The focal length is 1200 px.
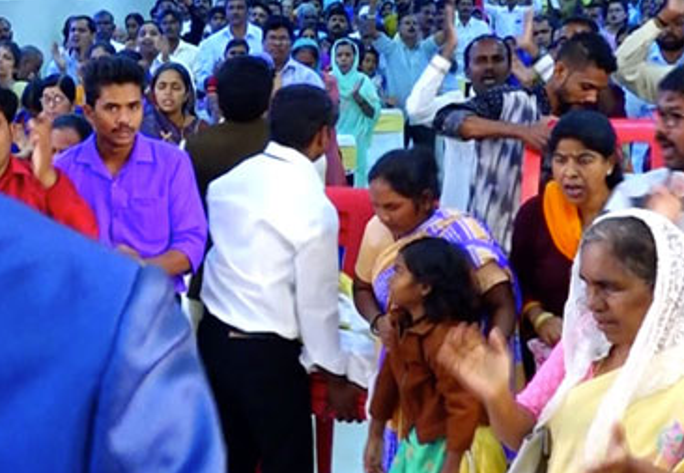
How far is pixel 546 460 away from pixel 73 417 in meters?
1.75

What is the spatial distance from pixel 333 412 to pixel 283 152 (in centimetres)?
73

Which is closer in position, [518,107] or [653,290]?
[653,290]

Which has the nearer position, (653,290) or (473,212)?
(653,290)

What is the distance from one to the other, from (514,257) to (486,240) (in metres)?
0.23

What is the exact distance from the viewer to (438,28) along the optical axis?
31.7 ft

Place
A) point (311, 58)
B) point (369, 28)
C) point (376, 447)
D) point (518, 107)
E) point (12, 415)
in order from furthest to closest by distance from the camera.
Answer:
point (369, 28), point (311, 58), point (518, 107), point (376, 447), point (12, 415)

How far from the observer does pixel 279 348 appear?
3155mm

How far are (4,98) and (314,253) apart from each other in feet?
3.14

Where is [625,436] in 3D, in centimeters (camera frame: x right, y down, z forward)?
(44, 31, 191)

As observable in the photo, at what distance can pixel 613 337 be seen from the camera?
216 cm

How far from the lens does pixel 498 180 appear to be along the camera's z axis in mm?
4110

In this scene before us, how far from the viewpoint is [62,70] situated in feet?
27.7

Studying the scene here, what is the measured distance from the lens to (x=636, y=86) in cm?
538

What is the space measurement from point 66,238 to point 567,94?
3.74 meters

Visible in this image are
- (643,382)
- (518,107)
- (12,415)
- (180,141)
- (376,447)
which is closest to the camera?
(12,415)

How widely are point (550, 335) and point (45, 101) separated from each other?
313 centimetres

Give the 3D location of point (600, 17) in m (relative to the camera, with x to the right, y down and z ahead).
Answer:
(2.72, -2.30, 12.82)

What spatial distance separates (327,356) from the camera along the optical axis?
3131 millimetres

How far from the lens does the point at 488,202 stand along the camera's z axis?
13.6ft

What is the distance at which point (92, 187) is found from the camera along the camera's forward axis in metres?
3.37

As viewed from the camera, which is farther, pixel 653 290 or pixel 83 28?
pixel 83 28

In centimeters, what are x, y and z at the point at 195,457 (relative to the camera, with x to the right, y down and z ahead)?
(-9, 14, 76)
